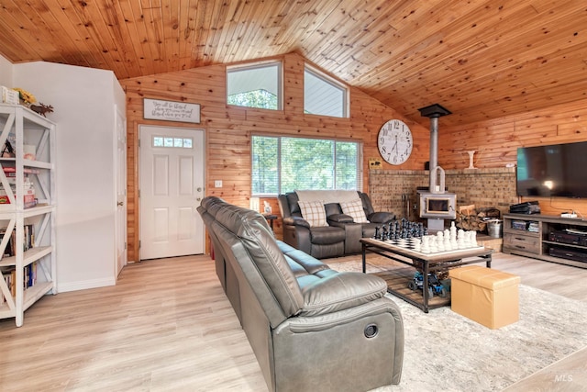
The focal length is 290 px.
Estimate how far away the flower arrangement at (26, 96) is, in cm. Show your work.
Endpoints: (12, 89), (37, 102)
True size: about 25.6 cm
Apparent size = sqrt((37 - 12)^2 + (102 - 89)^2) = 28 px
Distance = focal length * true size / apparent size = 290 * 25.6 / 28 = 265.1 cm
